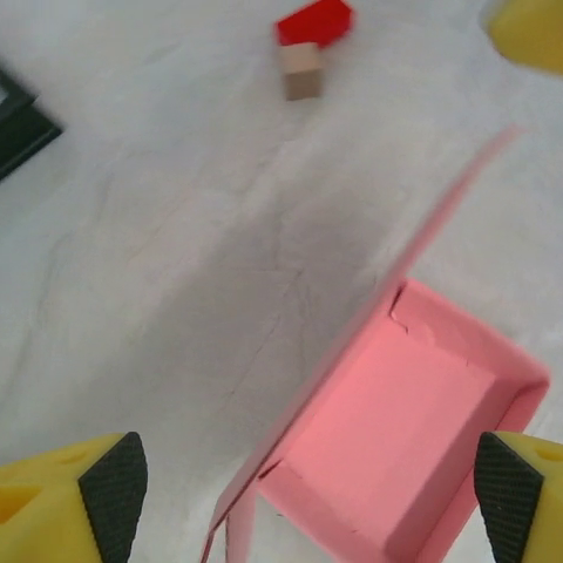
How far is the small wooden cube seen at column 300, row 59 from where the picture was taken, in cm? 36.6 centimetres
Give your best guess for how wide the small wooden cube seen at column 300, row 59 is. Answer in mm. 31 millimetres
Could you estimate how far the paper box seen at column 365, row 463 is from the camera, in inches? 11.4 inches
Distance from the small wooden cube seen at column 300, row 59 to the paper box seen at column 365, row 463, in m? 0.306 metres
